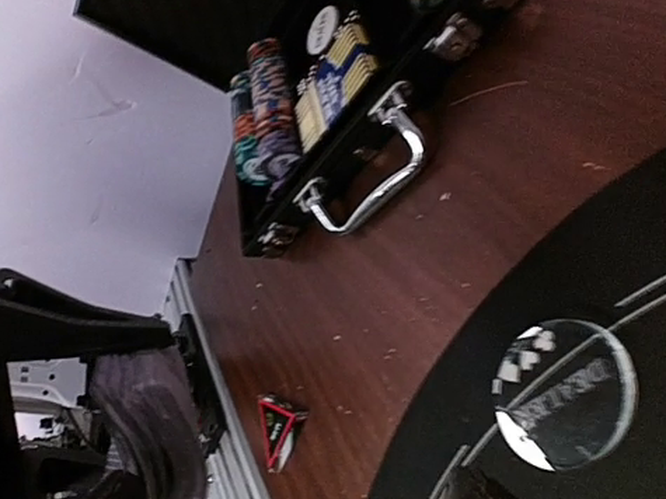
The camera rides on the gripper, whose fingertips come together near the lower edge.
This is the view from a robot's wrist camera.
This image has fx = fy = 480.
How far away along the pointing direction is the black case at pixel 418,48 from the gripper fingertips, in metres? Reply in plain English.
Measured along the approach axis, the fingertips are short of the black case at pixel 418,48 by 0.195 metres.
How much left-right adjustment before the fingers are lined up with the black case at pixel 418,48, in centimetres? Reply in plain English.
The side-to-side move that centers the gripper on the black case at pixel 418,48 is 6.9 centimetres right.
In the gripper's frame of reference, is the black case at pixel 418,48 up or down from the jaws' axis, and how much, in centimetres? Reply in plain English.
The gripper's vertical error to the black case at pixel 418,48, expressed in its own frame, is 8.9 centimetres up.
